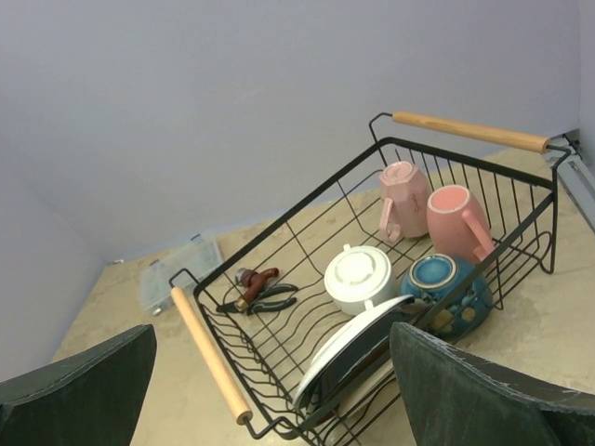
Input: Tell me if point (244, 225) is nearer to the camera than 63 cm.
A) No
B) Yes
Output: A)
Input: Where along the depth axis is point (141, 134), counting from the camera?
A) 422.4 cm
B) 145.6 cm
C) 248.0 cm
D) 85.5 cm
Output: D)
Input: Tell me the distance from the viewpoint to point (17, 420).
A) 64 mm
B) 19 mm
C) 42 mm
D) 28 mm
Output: A)
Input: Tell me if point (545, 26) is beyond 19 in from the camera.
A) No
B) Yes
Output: B)
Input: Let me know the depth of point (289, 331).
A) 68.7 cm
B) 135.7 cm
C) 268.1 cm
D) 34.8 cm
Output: A)
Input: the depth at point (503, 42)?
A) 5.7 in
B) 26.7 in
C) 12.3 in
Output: B)
